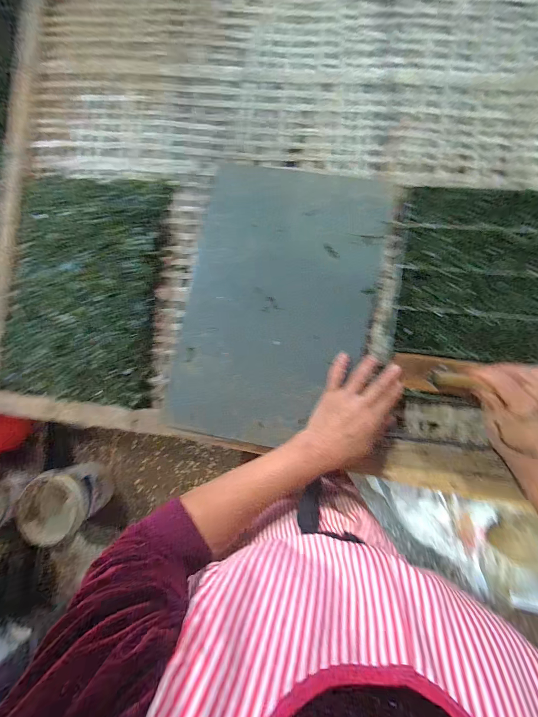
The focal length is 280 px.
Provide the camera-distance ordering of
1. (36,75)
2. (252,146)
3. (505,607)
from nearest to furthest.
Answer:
1. (252,146)
2. (36,75)
3. (505,607)

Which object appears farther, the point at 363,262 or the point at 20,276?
the point at 20,276

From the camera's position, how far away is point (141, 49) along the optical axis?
1.600 feet

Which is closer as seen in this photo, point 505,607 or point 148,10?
point 148,10

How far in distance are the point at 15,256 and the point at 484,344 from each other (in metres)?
0.752

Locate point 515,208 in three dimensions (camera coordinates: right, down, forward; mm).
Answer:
(343, -209, 396)

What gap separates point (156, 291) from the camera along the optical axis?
0.451m

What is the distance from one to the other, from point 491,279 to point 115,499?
172.2 centimetres

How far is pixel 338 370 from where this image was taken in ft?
1.291

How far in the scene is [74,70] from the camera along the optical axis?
50.2cm

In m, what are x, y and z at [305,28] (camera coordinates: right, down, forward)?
(0.061, -0.549, 0.473)

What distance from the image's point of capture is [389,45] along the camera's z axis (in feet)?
1.497

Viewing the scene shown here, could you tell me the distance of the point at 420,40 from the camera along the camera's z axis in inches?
17.50

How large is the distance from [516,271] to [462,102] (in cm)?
27.7

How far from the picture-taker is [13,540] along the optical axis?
1.361 m

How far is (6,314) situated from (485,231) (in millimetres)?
762

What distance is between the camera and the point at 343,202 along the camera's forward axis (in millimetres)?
422

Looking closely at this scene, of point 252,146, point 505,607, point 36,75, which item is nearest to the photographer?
point 252,146

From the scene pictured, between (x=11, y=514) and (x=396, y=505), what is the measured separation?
4.877 feet

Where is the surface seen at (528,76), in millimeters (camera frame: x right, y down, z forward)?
(392, -427, 430)

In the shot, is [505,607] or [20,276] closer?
[20,276]

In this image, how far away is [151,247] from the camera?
17.83 inches

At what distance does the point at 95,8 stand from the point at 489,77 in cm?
67.8
